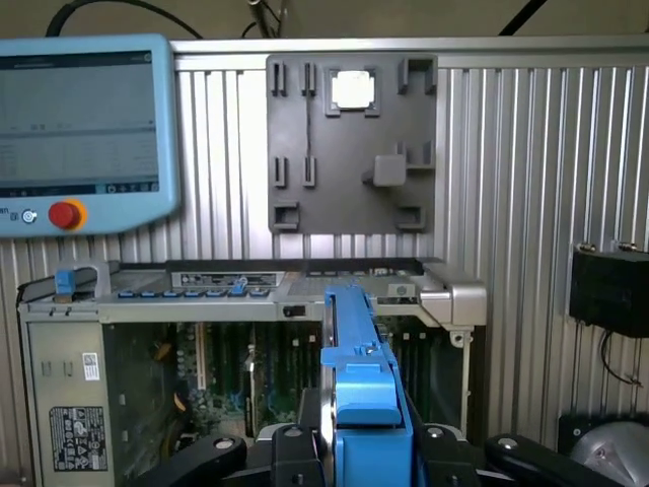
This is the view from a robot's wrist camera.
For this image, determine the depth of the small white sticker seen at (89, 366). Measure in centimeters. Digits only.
35.7
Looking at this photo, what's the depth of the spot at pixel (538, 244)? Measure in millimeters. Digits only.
510
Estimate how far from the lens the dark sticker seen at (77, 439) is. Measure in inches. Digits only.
14.4
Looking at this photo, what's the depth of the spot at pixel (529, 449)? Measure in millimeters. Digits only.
102
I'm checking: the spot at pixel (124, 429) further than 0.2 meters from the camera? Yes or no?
yes
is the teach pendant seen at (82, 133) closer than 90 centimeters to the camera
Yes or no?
yes
